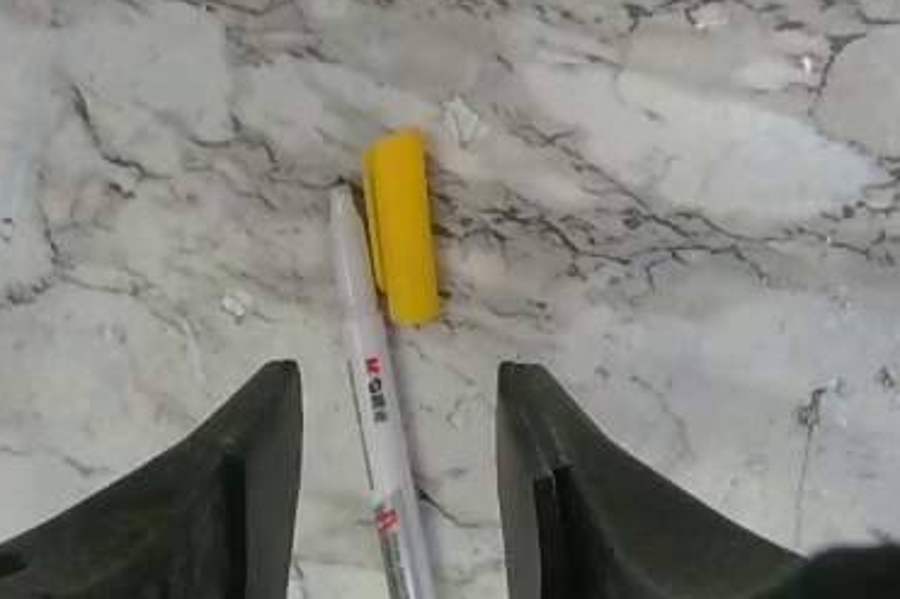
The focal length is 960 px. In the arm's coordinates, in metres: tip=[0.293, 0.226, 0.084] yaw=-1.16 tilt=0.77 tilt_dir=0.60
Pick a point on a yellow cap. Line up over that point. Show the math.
Yellow cap: at (394, 161)
Going straight down, the gripper lands at: (461, 303)
Offset right in the picture ≈ -0.012 m
Offset up in the picture ≈ 0.032 m
Picture right, in the arm's axes = (cos(yaw), sin(yaw)) = (cos(-1.16), sin(-1.16)) = (0.399, -0.917)
Picture up, in the arm's axes = (-sin(yaw), cos(yaw)) = (0.917, 0.399)
Move = offset right · picture right + offset up · picture up = -0.012 · (0.399, -0.917) + 0.032 · (0.917, 0.399) = (0.025, 0.024) m
New position = tip + move = (0.293, 0.226) + (0.025, 0.024) = (0.318, 0.250) m
Length of the move = √(0.025² + 0.024²) = 0.035 m
Lined up already (within 0.02 m)? 0.035 ≥ 0.02, so no
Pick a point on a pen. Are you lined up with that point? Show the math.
Pen: at (399, 525)
Going straight down, the gripper lands at: (461, 303)
Offset right in the picture ≈ -0.013 m
Offset up in the picture ≈ -0.051 m
Picture right, in the arm's axes = (cos(yaw), sin(yaw)) = (cos(-1.16), sin(-1.16)) = (0.399, -0.917)
Picture up, in the arm's axes = (-sin(yaw), cos(yaw)) = (0.917, 0.399)
Move = offset right · picture right + offset up · picture up = -0.013 · (0.399, -0.917) + (-0.051) · (0.917, 0.399) = (-0.052, -0.008) m
New position = tip + move = (0.293, 0.226) + (-0.052, -0.008) = (0.241, 0.218) m
Length of the move = √((-0.052)² + (-0.008)²) = 0.053 m
Lined up (within 0.02 m)? 0.053 ≥ 0.02, so no
